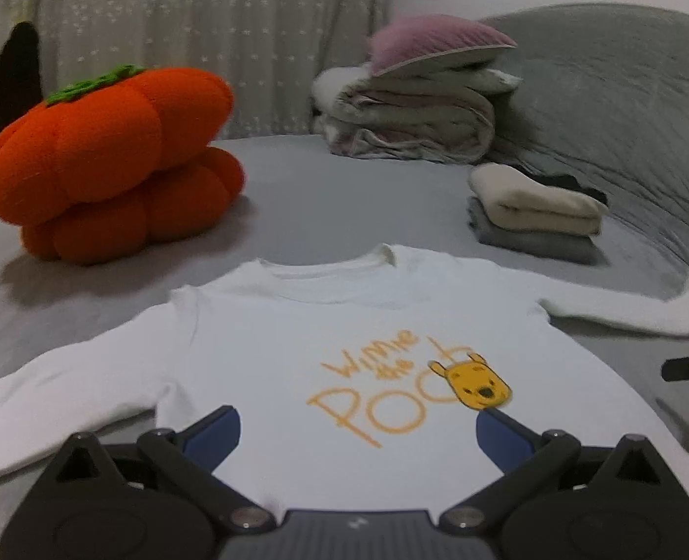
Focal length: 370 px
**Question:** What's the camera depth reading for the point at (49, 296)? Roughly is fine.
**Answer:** 31cm from the camera.

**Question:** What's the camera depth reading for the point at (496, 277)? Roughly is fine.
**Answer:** 38cm from the camera.

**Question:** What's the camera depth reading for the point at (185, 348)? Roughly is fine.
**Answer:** 25cm from the camera.

